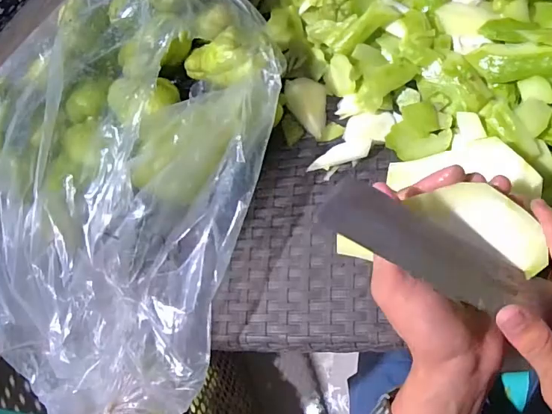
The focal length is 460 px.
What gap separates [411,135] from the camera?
0.40m

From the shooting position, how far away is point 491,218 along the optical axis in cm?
26.2

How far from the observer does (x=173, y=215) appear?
40.6cm

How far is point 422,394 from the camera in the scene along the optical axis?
26.0cm

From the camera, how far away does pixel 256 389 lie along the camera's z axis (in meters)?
1.09

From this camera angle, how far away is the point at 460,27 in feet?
1.31

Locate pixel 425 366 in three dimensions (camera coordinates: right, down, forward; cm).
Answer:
(8.6, 9.6, 25.5)

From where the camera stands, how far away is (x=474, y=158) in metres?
0.34

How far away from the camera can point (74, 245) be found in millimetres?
375

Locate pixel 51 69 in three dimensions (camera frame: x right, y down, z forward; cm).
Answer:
(-23.5, -13.1, 41.0)

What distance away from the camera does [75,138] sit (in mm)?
476

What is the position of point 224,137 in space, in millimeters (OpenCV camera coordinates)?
(-47, -60, 405)
